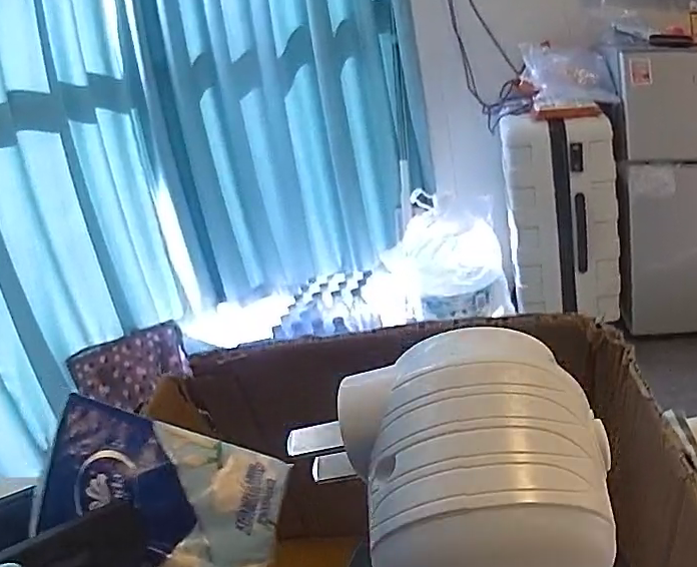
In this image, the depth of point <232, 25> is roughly 192 cm.
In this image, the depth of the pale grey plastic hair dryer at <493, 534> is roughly 8 cm.
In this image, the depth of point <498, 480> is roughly 8 cm.
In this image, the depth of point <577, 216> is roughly 147 cm.
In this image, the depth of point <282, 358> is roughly 30 cm.
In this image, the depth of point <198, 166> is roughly 211 cm.
